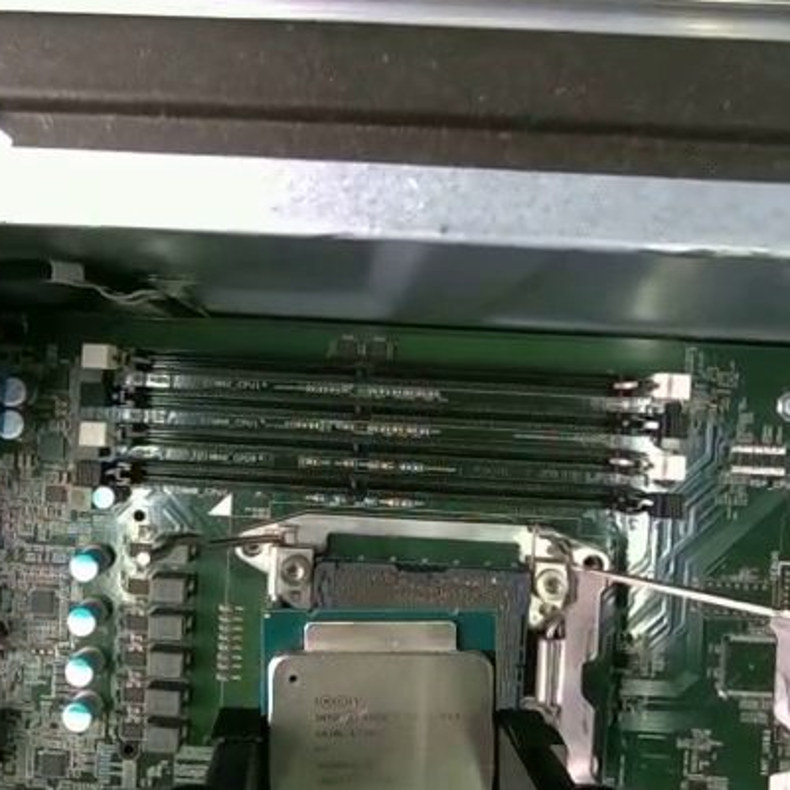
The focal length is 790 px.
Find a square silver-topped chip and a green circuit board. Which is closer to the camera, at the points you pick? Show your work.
Square silver-topped chip: at (382, 737), depth ≈ 14.8 cm
Green circuit board: at (249, 431), depth ≈ 21.8 cm
Compare the depths: 14.8 < 21.8
Closer: square silver-topped chip
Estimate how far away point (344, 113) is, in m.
0.068
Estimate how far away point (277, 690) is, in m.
0.147
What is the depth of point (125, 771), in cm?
22.1
